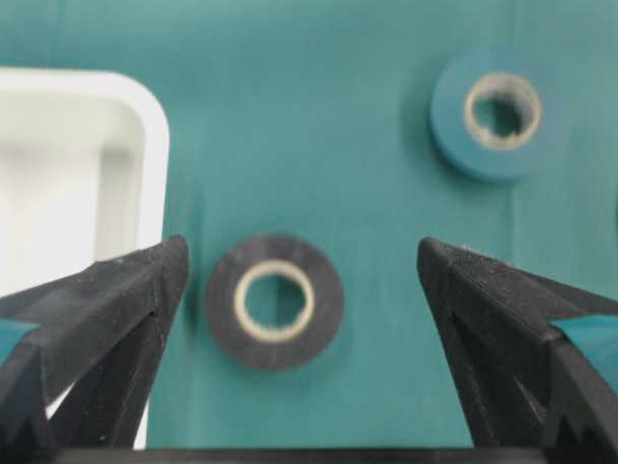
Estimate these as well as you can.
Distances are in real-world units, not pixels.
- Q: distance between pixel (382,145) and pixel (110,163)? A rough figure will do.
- Looks like 144 millimetres.
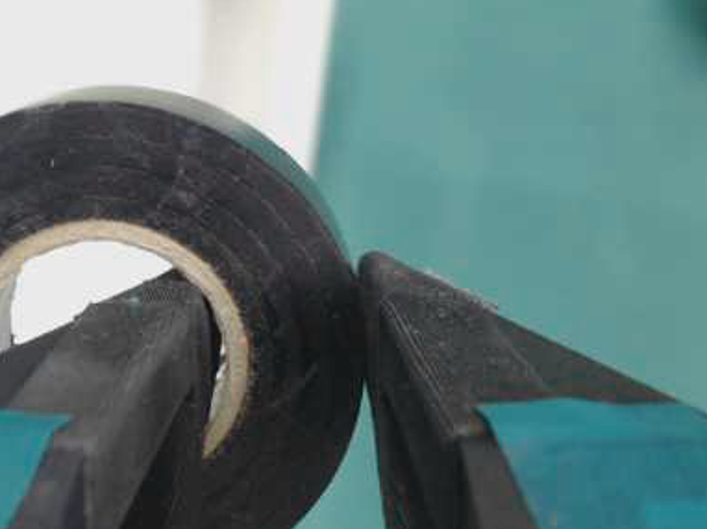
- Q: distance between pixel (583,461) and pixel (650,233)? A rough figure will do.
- Looks like 334 millimetres.
